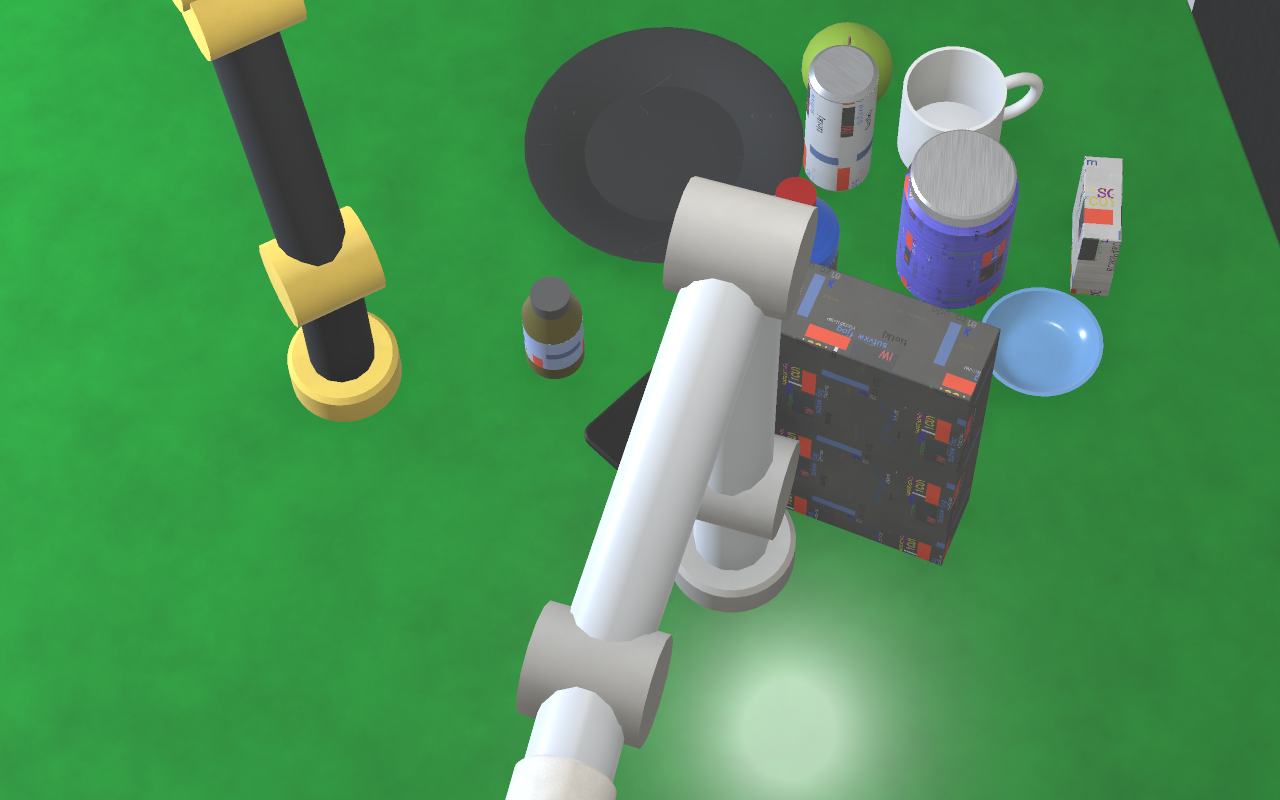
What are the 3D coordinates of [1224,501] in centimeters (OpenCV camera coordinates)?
(43.7, 7.6, 218.1)

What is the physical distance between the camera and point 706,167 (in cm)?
232.2

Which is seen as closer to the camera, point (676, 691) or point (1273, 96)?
point (676, 691)

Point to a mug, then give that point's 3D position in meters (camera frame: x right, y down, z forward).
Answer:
(957, 97), at (0.254, -0.242, 2.340)

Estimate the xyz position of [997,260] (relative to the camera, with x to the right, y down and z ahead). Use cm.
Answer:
(27.1, -10.6, 221.4)

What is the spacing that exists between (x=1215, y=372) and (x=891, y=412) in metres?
0.365

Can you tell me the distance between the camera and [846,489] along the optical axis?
211.6 centimetres

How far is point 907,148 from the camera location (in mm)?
2302

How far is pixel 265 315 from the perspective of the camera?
7.452 ft

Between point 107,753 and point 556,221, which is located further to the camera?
point 556,221

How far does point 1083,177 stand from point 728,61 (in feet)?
1.032

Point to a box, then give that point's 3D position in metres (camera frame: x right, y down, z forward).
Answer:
(882, 410), at (0.165, 0.007, 1.990)

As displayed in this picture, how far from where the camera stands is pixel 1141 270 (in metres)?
2.275

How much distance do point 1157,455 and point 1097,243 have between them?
0.545 feet

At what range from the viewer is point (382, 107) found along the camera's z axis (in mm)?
2359

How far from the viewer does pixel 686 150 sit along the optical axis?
2330 mm

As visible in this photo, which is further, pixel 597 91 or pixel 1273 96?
pixel 1273 96

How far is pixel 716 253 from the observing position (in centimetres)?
175.3

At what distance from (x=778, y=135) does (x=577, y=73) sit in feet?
0.562
